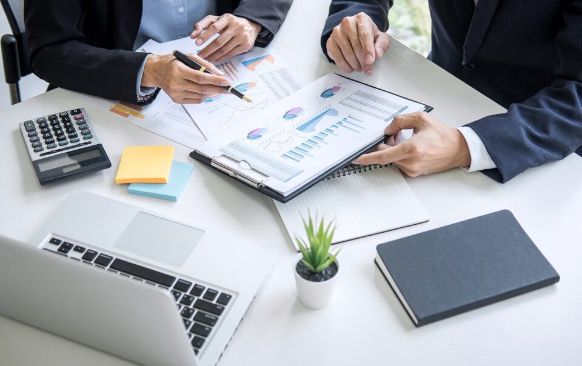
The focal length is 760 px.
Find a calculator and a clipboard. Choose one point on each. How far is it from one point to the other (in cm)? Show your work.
Calculator: pixel (63, 145), depth: about 102.7 cm
Clipboard: pixel (306, 185), depth: about 95.1 cm
Difference in the image plane: about 33.2 cm
Depth difference = 102.7 - 95.1 = 7.6 cm
Straight-line distance = sqrt(difference in the image plane^2 + depth difference^2) = sqrt(33.2^2 + 7.6^2) = 34.1 cm
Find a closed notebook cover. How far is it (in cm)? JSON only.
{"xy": [463, 266], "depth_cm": 87.1}
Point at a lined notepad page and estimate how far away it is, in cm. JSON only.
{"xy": [356, 204], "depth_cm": 96.6}
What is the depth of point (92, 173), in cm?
100.9
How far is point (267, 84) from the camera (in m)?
1.15
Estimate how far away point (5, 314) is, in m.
0.84
